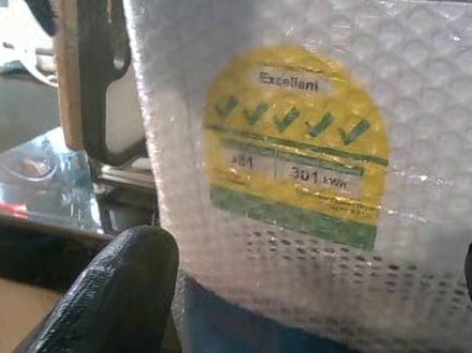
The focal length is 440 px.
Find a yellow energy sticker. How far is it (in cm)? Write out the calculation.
Pixel: (297, 142)
Edge pixels: (204, 118), (388, 161)
Apparent span = sqrt((388 - 204)**2 + (161 - 118)**2) = 189 px
Actual span ~ 8.0 cm
Distance from the camera = focal length * actual span / apparent span = 440 * 8.0 / 189 = 18.6 cm
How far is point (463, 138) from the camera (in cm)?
14.7
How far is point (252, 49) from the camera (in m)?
0.160
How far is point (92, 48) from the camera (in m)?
0.335
